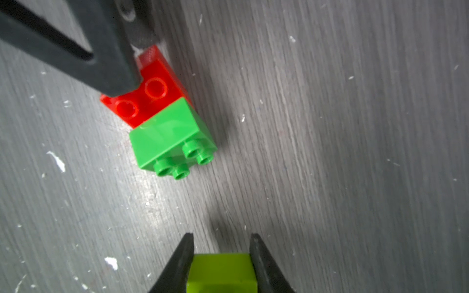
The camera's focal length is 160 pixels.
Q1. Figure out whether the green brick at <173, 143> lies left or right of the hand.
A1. left

